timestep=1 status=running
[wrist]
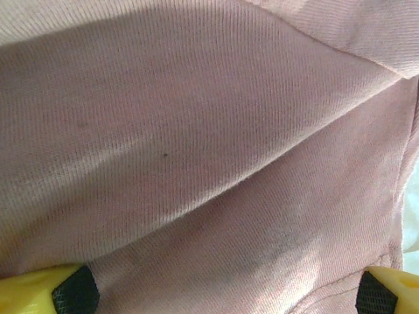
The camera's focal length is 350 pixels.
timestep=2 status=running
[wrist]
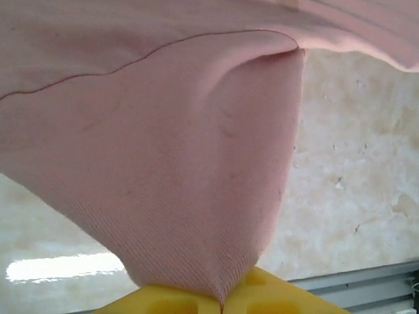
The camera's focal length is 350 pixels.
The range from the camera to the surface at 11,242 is 26 centimetres.
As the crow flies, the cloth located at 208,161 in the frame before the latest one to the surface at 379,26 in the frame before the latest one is 6 centimetres.
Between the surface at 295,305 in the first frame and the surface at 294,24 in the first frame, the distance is 10 centimetres.
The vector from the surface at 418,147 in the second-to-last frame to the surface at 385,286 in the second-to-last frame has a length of 7 centimetres.
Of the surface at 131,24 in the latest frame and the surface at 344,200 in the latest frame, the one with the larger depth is the surface at 344,200 in the latest frame.
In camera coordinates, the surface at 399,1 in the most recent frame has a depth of 35 centimetres.
